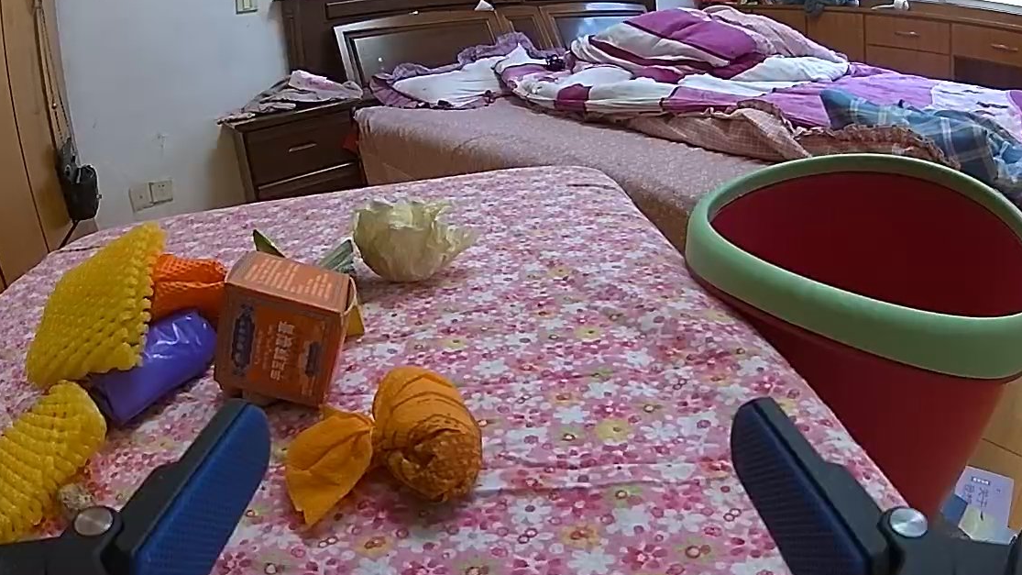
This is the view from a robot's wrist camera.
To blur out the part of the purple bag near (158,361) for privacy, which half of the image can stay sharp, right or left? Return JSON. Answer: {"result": "right"}
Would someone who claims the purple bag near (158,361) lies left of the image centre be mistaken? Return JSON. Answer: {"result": "no"}
